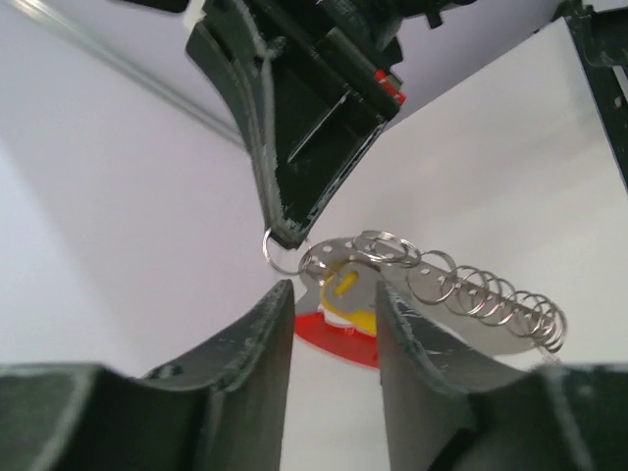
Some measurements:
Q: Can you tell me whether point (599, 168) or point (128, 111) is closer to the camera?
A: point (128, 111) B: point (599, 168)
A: B
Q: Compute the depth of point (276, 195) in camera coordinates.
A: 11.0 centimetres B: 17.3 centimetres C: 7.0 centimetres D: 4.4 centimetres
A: B
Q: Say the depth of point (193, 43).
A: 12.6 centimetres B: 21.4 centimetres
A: B
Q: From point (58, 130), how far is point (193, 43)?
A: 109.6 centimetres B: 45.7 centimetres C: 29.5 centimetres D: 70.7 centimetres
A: D
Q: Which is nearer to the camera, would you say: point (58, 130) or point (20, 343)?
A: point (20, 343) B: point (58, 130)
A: A
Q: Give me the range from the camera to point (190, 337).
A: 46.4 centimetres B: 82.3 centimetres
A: B
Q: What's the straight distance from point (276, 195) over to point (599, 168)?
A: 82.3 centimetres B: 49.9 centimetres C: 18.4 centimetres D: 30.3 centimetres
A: B
